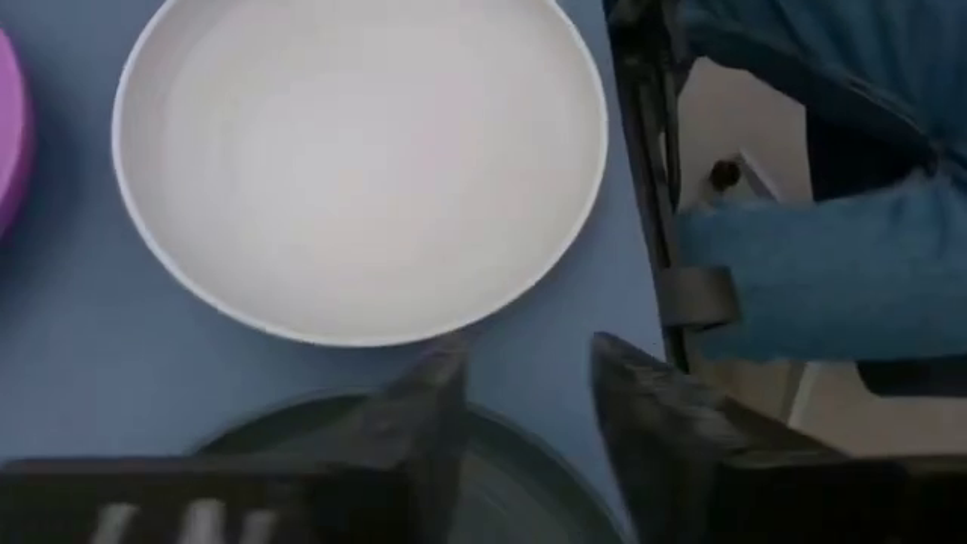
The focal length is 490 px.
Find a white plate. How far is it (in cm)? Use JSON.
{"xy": [363, 159], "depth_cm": 21.3}
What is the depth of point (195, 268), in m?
0.178
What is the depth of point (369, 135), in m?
0.217
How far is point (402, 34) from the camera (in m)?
0.231
